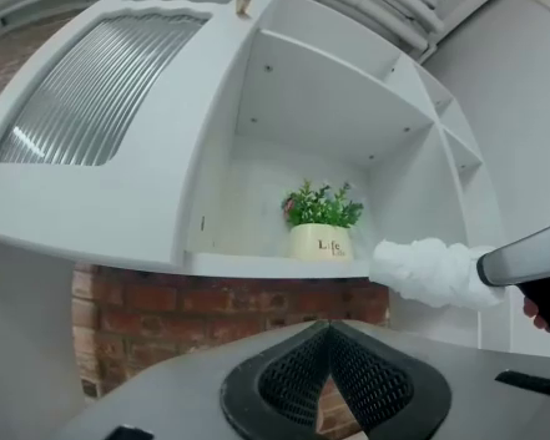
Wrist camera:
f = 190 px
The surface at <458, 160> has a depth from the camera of 36.9 cm.
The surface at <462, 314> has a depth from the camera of 20.4 cm.
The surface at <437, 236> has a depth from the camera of 27.3 cm.
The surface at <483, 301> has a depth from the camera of 7.0 cm.
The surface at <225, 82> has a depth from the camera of 15.2 cm.
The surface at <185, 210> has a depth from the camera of 11.8 cm.
